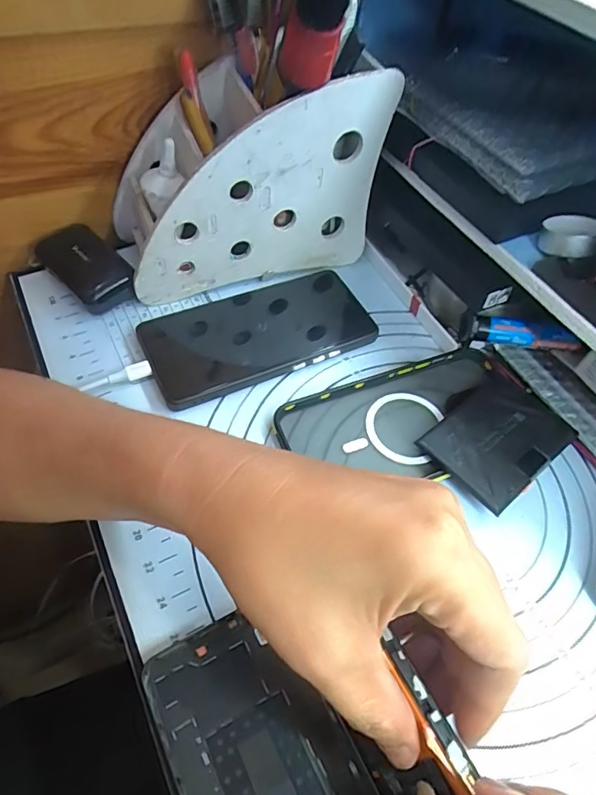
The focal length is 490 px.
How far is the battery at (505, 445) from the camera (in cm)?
30.4
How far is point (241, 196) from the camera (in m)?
0.31
